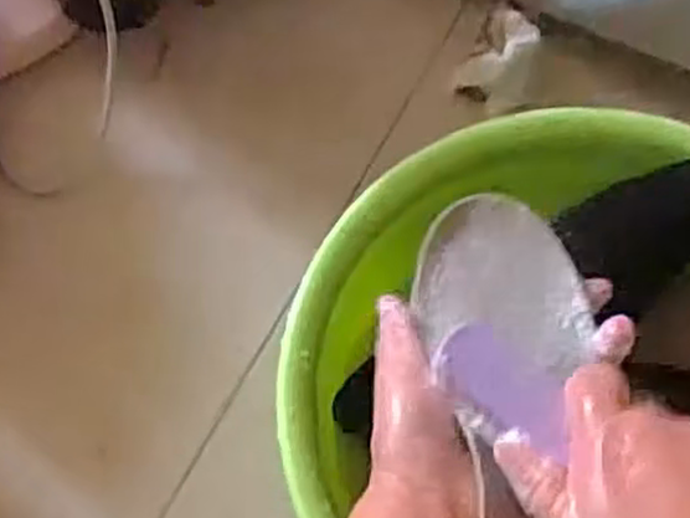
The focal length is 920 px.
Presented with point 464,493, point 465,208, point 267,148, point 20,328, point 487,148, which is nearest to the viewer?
point 464,493

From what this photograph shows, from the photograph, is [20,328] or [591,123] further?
[20,328]

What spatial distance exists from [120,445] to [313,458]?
7.56 inches

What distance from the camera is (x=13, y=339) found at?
0.653 m

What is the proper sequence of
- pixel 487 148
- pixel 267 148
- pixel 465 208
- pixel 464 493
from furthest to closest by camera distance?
pixel 267 148, pixel 487 148, pixel 465 208, pixel 464 493

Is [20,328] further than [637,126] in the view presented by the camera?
Yes

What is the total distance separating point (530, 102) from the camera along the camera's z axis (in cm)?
77.8

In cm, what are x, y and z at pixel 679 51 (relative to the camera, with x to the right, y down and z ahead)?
(22.7, -14.0, 70.8)

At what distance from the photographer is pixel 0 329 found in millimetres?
654

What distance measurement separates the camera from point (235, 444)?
65.0cm

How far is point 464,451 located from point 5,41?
1.656 ft

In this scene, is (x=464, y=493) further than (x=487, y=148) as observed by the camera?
No

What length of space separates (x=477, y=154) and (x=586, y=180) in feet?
0.227

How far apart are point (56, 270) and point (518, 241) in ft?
1.169

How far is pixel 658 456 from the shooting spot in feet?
1.190

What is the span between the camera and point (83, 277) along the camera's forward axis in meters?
0.669

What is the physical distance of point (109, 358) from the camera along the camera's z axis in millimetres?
656

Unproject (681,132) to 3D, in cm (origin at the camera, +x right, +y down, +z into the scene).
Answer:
(18.8, -6.9, 57.6)

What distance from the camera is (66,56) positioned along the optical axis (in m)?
0.721

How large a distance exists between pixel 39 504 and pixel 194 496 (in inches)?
4.32

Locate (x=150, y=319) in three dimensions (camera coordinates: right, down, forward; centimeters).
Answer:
(-14.4, 4.5, 66.7)

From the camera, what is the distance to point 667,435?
37.0 cm

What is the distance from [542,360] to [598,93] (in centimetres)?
38.5
